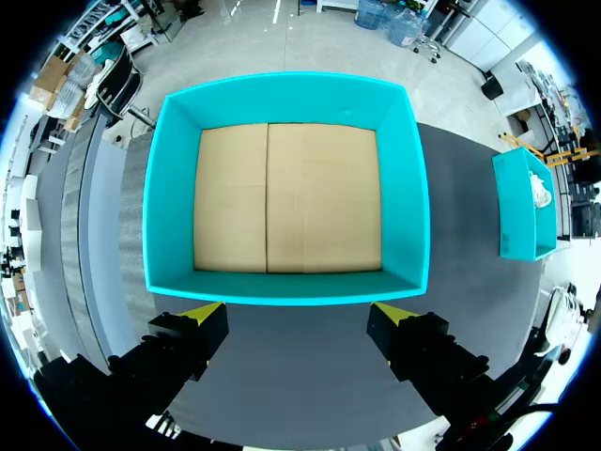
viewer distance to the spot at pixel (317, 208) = 34.2 cm
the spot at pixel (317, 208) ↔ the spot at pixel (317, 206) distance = 0.3 cm
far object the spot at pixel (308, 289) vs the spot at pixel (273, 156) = the spot at pixel (273, 156)
